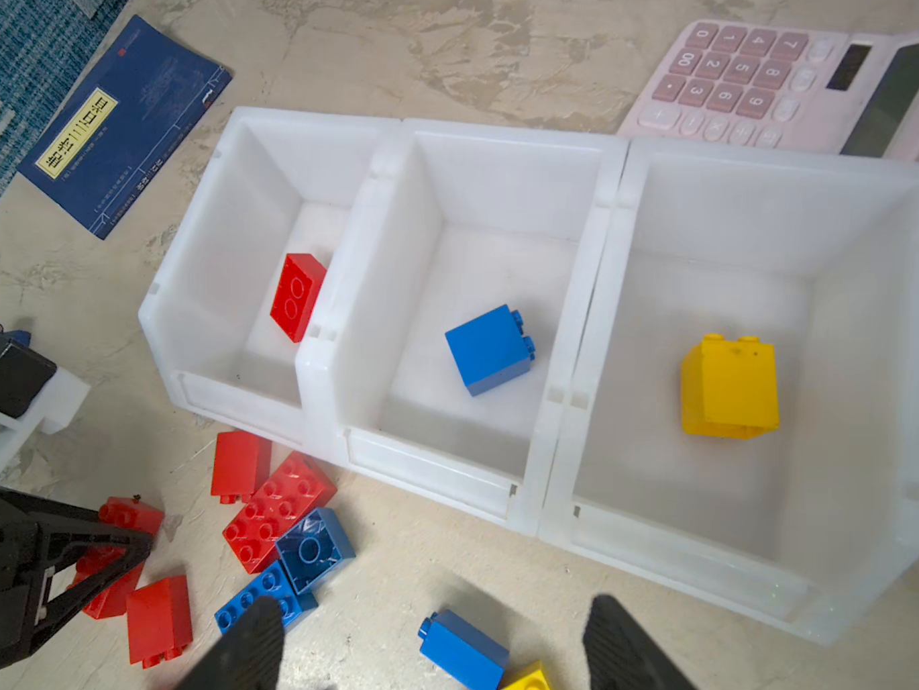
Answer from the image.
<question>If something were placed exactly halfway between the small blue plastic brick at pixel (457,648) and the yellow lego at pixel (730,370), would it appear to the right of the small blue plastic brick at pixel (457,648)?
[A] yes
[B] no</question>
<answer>[A] yes</answer>
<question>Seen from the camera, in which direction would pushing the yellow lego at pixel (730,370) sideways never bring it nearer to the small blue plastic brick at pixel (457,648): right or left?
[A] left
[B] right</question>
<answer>[B] right</answer>
